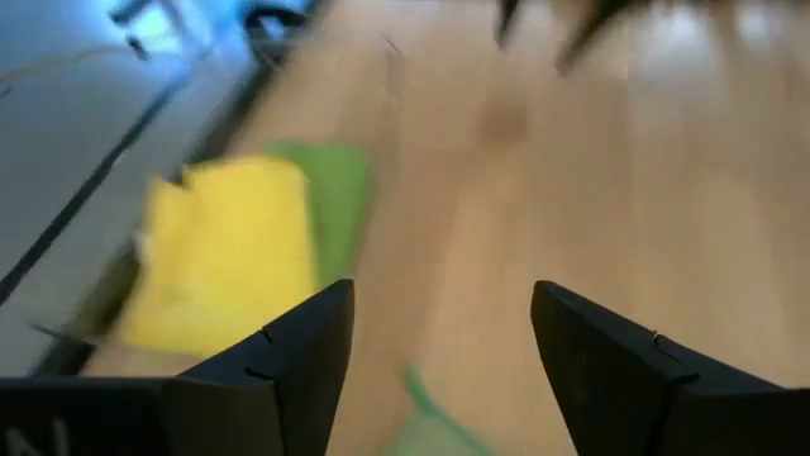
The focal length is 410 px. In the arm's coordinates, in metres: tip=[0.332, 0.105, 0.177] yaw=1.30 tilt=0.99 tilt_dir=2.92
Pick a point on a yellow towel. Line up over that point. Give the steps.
Yellow towel: pixel (228, 253)
Where the gripper would land: (449, 436)
Offset right in the picture ≈ -0.138 m
Offset up in the picture ≈ 0.099 m
Picture right, in the arm's axes = (cos(yaw), sin(yaw)) = (cos(1.30), sin(1.30)) = (0.267, 0.964)
Picture up, in the arm's axes = (-sin(yaw), cos(yaw)) = (-0.964, 0.267)
Move = offset right × picture right + offset up × picture up = -0.138 × (0.267, 0.964) + 0.099 × (-0.964, 0.267) = (-0.132, -0.107) m
Goal = tip + move = (0.332, 0.105) + (-0.132, -0.107) = (0.200, -0.002) m
Length of the move = √((-0.132)² + (-0.107)²) = 0.170 m
Already lined up (within 0.02 m)? 0.170 ≥ 0.02, so no
